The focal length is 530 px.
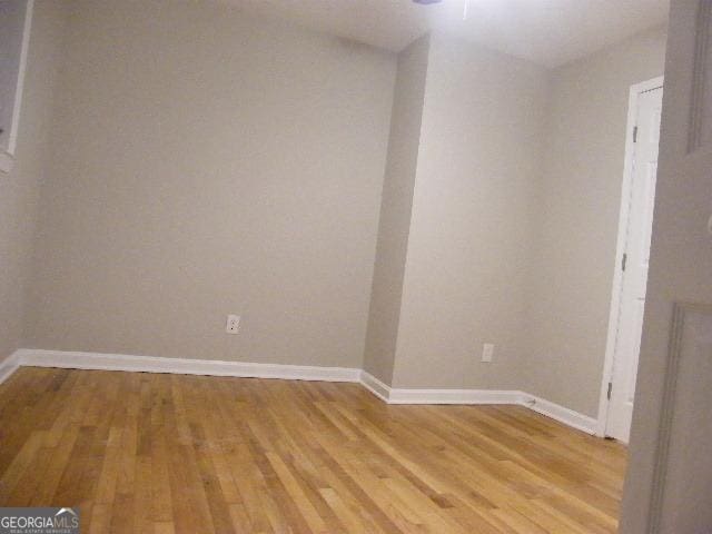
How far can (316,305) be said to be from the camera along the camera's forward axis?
3.61 meters

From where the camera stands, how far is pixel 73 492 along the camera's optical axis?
158 cm

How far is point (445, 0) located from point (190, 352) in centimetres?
260

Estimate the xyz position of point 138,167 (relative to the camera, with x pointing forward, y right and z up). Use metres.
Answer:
(3.26, -1.34, 0.61)

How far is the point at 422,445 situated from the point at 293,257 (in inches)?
62.5

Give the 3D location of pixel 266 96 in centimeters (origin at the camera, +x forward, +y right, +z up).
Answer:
(350, -59, 113)

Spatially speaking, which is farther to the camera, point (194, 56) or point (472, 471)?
point (194, 56)

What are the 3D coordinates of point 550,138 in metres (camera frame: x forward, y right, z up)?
(3.68, 1.35, 0.89)

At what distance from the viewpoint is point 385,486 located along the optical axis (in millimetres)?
1915

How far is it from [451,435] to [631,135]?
2.00 metres

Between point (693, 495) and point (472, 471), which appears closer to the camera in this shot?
point (693, 495)

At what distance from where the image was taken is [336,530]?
5.05ft

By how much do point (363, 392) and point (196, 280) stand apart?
1291 millimetres

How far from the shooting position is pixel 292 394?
3148mm

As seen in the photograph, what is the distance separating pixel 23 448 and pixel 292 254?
6.51 ft

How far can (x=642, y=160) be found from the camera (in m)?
3.00

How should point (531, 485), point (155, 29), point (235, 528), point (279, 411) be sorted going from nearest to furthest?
point (235, 528)
point (531, 485)
point (279, 411)
point (155, 29)

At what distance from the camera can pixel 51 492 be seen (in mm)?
1558

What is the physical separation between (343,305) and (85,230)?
1687 mm

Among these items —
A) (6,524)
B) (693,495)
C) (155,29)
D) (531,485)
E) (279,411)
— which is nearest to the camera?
(693,495)

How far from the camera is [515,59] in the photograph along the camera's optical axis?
362 centimetres

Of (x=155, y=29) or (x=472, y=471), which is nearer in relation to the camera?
(x=472, y=471)

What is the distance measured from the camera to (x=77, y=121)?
3146 mm
